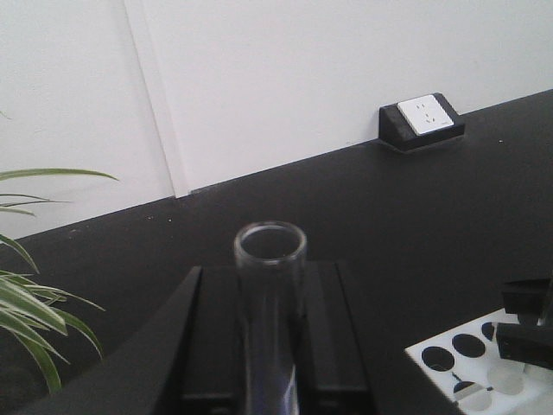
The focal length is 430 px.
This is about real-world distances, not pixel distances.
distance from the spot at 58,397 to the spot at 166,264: 57.5cm.
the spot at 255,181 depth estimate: 81.0cm.
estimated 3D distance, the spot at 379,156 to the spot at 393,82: 16.3cm.
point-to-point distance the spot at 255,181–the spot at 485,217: 39.0cm.
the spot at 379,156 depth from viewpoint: 84.1cm.
